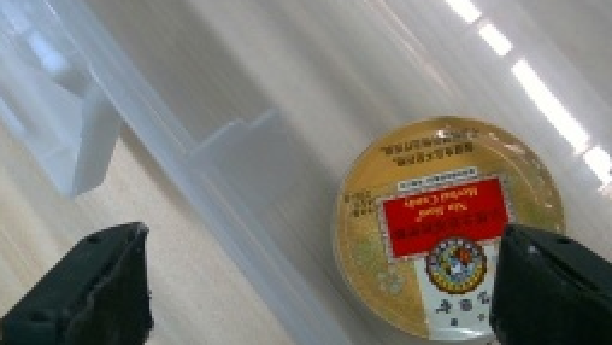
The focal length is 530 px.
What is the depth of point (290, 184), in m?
0.191
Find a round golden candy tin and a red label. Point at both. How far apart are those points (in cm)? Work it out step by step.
Round golden candy tin: at (449, 179), depth ≈ 16.0 cm
Red label: at (459, 211), depth ≈ 15.9 cm
Difference across the image ≈ 1.0 cm
Depth difference = 16.0 - 15.9 = 0.1 cm
Total distance = sqrt(difference across the image^2 + depth difference^2) = sqrt(1.0^2 + 0.1^2) = 1.0 cm
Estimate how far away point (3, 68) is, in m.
0.145
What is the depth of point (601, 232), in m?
0.181
